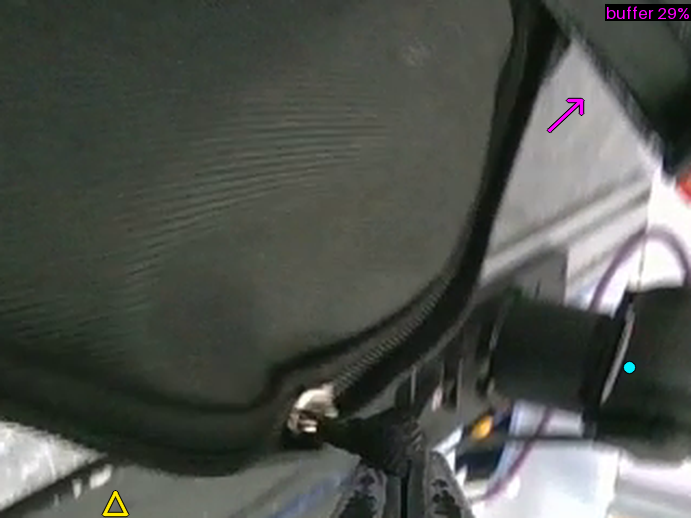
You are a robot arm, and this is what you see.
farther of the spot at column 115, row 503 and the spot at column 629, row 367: the spot at column 629, row 367
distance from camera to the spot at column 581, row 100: 59.8cm
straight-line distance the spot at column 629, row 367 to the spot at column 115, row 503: 25.7cm
